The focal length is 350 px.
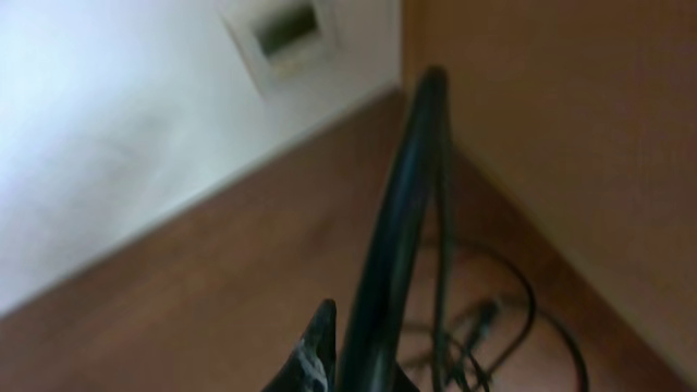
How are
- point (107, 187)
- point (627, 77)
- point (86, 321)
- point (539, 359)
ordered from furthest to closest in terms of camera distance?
1. point (86, 321)
2. point (107, 187)
3. point (539, 359)
4. point (627, 77)

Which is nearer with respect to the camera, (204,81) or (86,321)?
(204,81)

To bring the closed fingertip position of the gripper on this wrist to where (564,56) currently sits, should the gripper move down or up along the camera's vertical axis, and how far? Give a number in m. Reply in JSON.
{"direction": "up", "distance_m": 0.169}

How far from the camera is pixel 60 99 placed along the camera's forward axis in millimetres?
361

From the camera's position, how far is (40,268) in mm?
525

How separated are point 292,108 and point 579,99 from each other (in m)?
0.385

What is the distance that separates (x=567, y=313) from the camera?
17.80 inches

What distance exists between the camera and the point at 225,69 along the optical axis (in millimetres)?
442

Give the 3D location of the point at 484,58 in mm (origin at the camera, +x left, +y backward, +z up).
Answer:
(-172, -437, 170)

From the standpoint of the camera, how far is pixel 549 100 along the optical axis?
1.257 feet

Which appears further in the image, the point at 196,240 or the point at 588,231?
the point at 196,240

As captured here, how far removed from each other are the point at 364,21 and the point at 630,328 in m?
0.535

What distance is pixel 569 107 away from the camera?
14.42 inches

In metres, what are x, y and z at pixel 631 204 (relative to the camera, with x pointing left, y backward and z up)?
(-0.294, -0.361, -0.010)

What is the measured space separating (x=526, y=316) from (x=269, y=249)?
0.364 metres

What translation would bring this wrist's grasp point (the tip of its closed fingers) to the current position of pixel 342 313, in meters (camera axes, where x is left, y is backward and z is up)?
(0.004, -0.386, -0.127)

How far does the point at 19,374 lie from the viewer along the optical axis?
1.615 feet

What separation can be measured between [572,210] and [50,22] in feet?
1.919

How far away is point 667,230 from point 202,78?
0.529 m

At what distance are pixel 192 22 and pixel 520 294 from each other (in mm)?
515

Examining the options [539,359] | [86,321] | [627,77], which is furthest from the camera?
[86,321]

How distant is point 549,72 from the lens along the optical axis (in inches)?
14.33

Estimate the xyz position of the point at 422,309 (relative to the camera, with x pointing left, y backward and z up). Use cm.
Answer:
(-10.2, -47.2, -15.4)

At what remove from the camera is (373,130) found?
59.9 cm

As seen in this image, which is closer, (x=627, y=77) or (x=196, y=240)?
(x=627, y=77)

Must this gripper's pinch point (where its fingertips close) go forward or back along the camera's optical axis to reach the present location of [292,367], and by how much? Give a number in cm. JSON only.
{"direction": "back", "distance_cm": 3.4}

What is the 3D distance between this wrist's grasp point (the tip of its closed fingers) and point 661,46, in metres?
0.329
